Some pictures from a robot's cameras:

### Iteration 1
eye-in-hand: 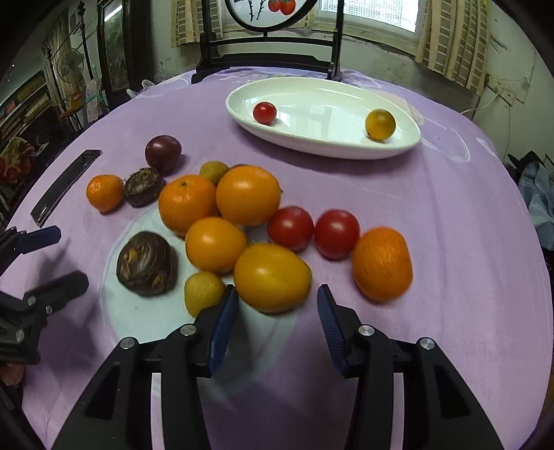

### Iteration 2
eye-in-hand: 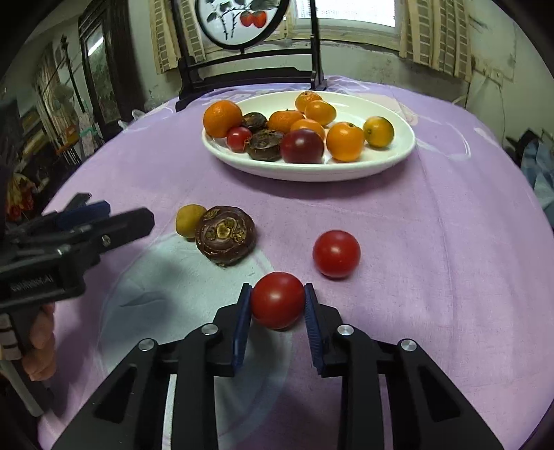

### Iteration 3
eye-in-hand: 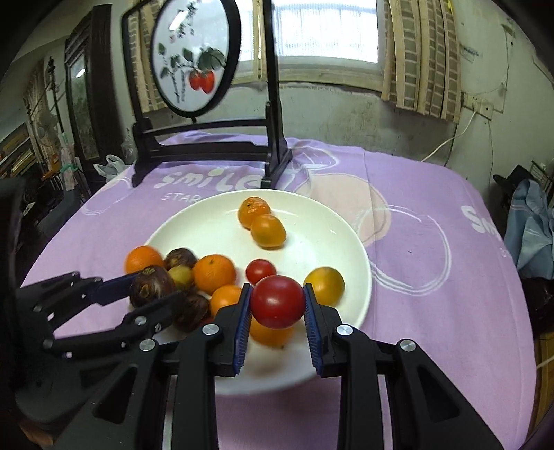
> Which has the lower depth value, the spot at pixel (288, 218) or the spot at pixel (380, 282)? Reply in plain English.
Pretty sure it's the spot at pixel (380, 282).
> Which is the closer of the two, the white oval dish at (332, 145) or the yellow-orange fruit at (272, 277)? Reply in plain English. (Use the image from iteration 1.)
That would be the yellow-orange fruit.
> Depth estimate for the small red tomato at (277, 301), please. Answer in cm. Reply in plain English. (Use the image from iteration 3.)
Roughly 9.9 centimetres.
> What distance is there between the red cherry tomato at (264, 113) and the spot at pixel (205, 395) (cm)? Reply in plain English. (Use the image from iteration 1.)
Around 26.1 centimetres.
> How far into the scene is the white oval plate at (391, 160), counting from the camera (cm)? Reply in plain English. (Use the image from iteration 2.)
I'd say 14.8 centimetres.
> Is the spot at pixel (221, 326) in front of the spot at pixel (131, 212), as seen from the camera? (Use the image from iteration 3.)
Yep
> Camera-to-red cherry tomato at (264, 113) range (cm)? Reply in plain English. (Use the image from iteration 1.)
The camera is 21.4 centimetres from the red cherry tomato at (264, 113).
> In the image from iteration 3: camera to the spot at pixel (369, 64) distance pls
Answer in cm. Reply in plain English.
Looks like 60.6 centimetres.
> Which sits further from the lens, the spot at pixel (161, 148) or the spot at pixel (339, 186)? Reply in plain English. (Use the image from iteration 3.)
The more distant is the spot at pixel (161, 148).
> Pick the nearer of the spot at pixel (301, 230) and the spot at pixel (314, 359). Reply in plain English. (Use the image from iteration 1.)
The spot at pixel (314, 359), by the look of it.
